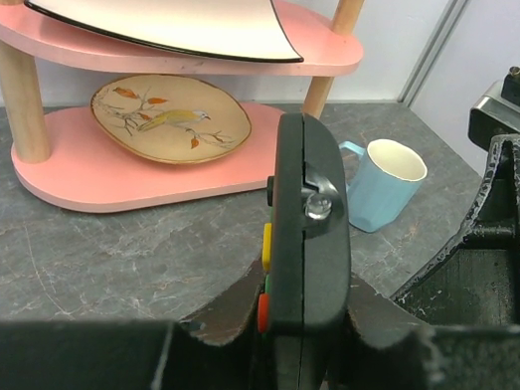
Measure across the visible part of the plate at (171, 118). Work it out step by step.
Real size ≈ 19.3 cm
Opposite edges: (96, 119), (249, 119)
Apparent size = 249 − 96 = 153 px
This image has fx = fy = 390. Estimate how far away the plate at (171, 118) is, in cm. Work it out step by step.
Distance = focal length × real size ÷ apparent size = 390 × 19.3 ÷ 153 = 49.2 cm
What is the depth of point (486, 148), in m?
0.23
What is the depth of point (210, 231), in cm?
46.3
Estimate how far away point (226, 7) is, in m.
0.42
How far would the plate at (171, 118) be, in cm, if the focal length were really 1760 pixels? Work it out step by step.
Distance = focal length × real size ÷ apparent size = 1760 × 19.3 ÷ 153 = 222.0 cm
